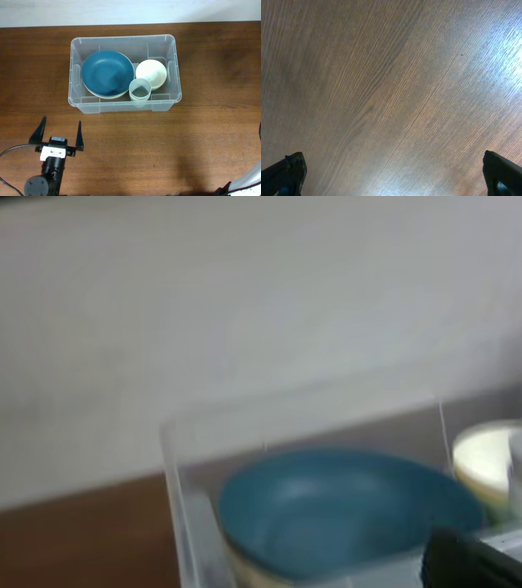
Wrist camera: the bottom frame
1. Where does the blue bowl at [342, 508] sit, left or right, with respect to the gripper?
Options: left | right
right
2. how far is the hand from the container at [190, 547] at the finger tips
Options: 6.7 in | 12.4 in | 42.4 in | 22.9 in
6.7 in
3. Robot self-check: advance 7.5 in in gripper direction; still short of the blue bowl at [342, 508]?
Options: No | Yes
Yes
